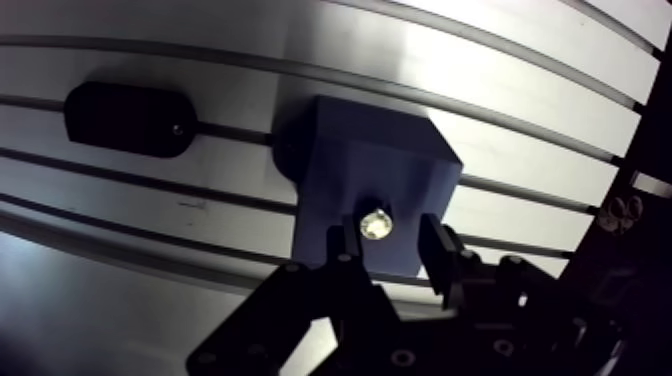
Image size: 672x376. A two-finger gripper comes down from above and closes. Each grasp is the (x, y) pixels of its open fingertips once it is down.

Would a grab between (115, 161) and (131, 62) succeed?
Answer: Yes

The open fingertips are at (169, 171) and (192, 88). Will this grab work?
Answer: No

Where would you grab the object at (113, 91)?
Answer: [[121, 156], [134, 72]]

